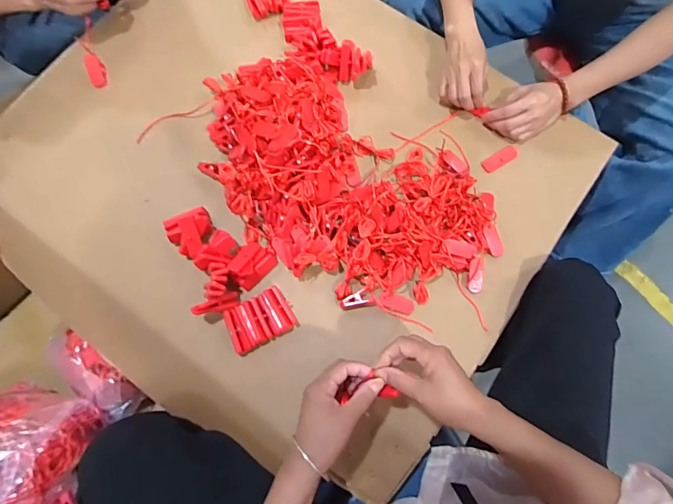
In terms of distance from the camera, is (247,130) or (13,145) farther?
(13,145)

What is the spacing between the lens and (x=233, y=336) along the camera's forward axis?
1.890 feet

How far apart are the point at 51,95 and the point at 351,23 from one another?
50.3 cm

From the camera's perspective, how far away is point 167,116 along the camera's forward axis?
2.271 ft

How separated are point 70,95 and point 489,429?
31.04 inches

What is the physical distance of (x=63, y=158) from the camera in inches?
26.94

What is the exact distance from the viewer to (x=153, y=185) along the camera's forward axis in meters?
0.670

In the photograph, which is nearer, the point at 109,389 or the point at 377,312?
the point at 377,312

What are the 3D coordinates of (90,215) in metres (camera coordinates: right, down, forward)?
(-0.356, -0.054, 0.656)

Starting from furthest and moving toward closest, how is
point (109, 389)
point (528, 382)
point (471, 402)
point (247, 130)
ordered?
point (109, 389) > point (247, 130) > point (528, 382) > point (471, 402)

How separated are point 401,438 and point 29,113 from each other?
761 millimetres

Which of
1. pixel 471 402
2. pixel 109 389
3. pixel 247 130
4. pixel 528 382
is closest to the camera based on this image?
pixel 471 402

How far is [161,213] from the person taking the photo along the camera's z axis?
66.2cm

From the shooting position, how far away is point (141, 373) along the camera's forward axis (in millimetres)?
660

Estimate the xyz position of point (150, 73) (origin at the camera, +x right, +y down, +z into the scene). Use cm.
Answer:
(-29.9, -29.2, 72.0)

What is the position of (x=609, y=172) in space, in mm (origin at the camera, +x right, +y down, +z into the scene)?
(502, -145, 727)

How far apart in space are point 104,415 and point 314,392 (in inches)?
17.66

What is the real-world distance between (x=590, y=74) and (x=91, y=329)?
845 millimetres

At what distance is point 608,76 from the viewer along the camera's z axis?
0.590m

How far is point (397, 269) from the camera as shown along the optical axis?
570mm

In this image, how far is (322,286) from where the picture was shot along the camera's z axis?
1.971 feet

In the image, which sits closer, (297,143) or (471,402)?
(471,402)

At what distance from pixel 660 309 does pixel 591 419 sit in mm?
683
